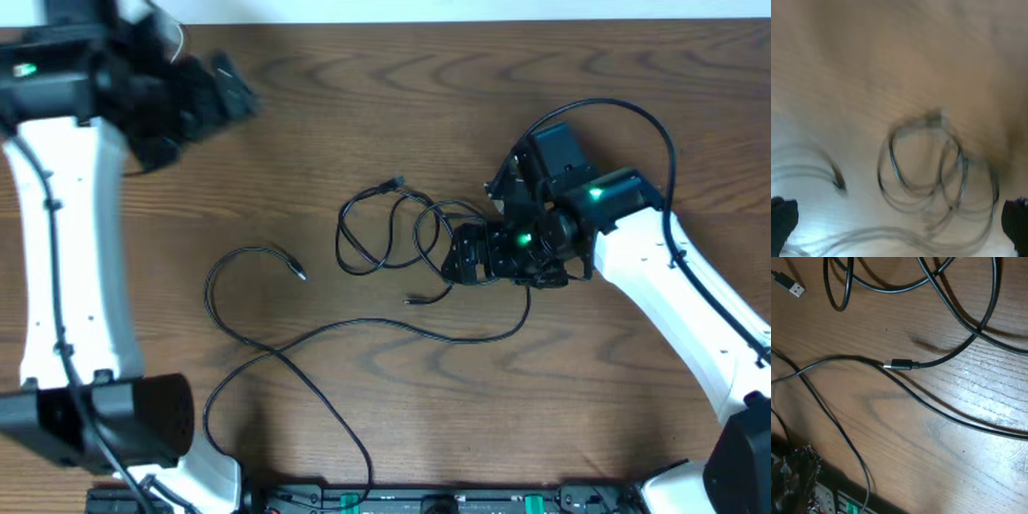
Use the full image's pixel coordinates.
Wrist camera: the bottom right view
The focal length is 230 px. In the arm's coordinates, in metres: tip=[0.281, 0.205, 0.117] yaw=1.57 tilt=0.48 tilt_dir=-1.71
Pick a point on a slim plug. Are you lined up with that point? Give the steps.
Slim plug: pixel (898, 365)
Spot straight below the gripper: (994, 377)
Error right in the picture ≈ -0.078 m
Error up in the picture ≈ 0.008 m
Picture right, in the arm's axes = (cos(yaw), sin(yaw)) = (cos(1.57), sin(1.57)) = (0.001, 1.000)
Picture up, in the arm's axes = (-sin(yaw), cos(yaw)) = (-1.000, 0.001)
Move = error right × picture right + error up × picture up = -0.078 × (0.001, 1.000) + 0.008 × (-1.000, 0.001) = (-0.008, -0.078) m
Goal = tip + move = (0.281, 0.205) + (-0.008, -0.078) = (0.273, 0.127) m
Distance to move = √((-0.008)² + (-0.078)²) = 0.078 m
Lined up (within 0.02 m)? 0.078 ≥ 0.02, so no
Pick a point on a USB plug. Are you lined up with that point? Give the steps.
USB plug: pixel (789, 286)
Spot straight below the gripper: (994, 377)
Error right in the picture ≈ -0.237 m
Error up in the picture ≈ 0.077 m
Picture right, in the arm's axes = (cos(yaw), sin(yaw)) = (cos(1.57), sin(1.57)) = (0.001, 1.000)
Picture up, in the arm's axes = (-sin(yaw), cos(yaw)) = (-1.000, 0.001)
Move = error right × picture right + error up × picture up = -0.237 × (0.001, 1.000) + 0.077 × (-1.000, 0.001) = (-0.077, -0.237) m
Goal = tip + move = (0.281, 0.205) + (-0.077, -0.237) = (0.204, -0.032) m
Distance to move = √((-0.077)² + (-0.237)²) = 0.249 m
Lined up (within 0.02 m)? 0.249 ≥ 0.02, so no
